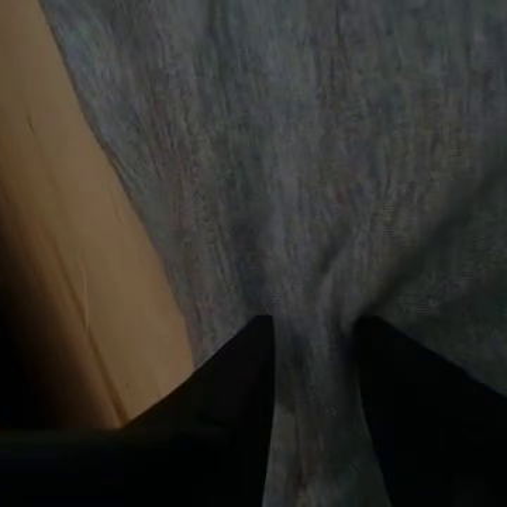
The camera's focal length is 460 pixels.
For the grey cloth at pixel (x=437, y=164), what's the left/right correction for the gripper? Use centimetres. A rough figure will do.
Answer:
2 cm to the right
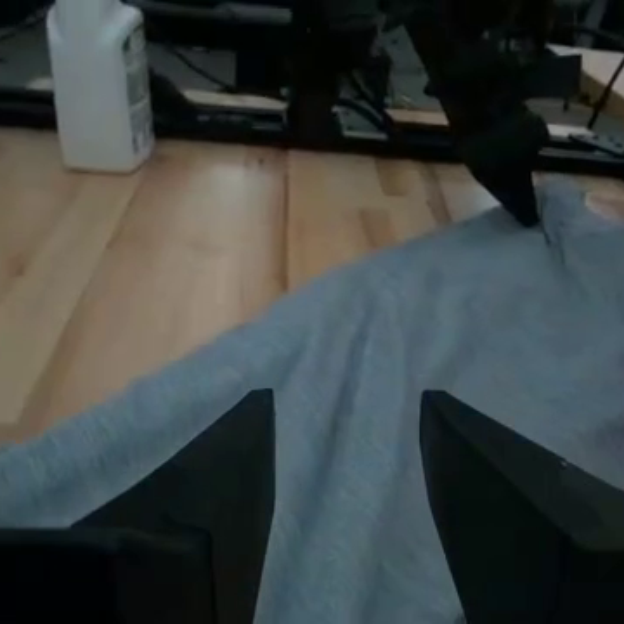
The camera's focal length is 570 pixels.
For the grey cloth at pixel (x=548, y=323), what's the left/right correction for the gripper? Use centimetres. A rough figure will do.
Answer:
16 cm to the right
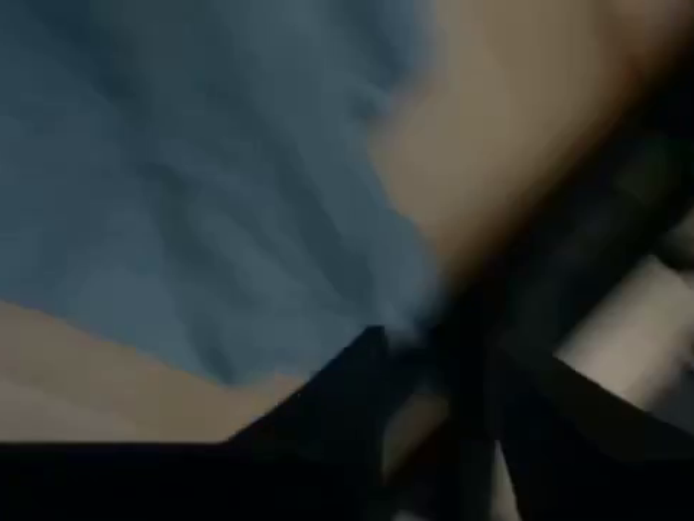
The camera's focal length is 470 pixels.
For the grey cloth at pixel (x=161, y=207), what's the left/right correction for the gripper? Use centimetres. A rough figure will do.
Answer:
8 cm to the left
